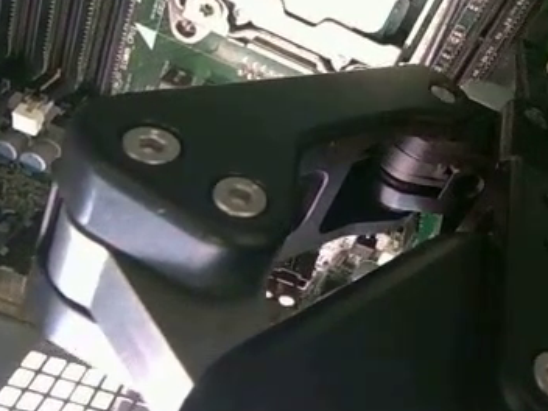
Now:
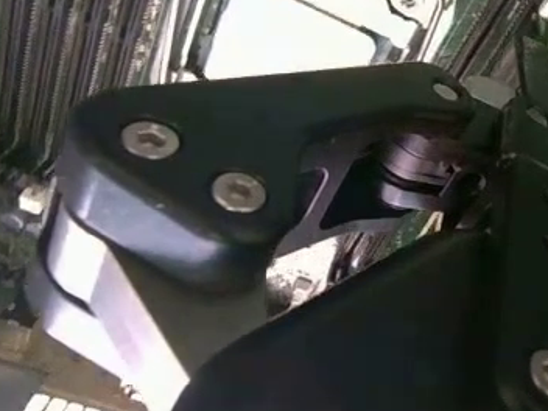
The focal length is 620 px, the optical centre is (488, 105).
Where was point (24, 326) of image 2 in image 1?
[18, 273]
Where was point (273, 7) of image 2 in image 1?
out of view
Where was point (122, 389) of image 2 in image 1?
hidden
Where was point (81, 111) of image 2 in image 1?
on the gripper
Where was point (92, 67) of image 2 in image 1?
out of view
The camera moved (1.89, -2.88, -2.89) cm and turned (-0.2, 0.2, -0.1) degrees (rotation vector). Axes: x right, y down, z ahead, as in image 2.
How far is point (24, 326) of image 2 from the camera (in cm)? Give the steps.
In image 1: (18, 273)
Lens distortion: too large to triangulate
Estimated depth: about 22.8 cm
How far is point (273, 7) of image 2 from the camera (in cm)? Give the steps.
In image 1: out of view, so can't triangulate
Estimated depth: about 17.5 cm
